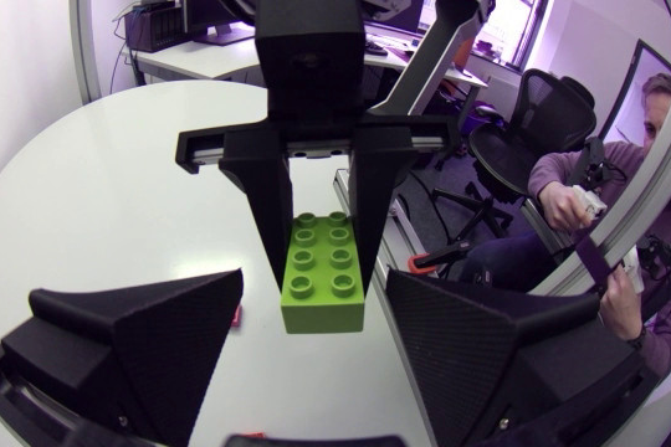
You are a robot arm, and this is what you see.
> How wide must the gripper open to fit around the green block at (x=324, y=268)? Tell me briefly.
Close to 3.0 centimetres.
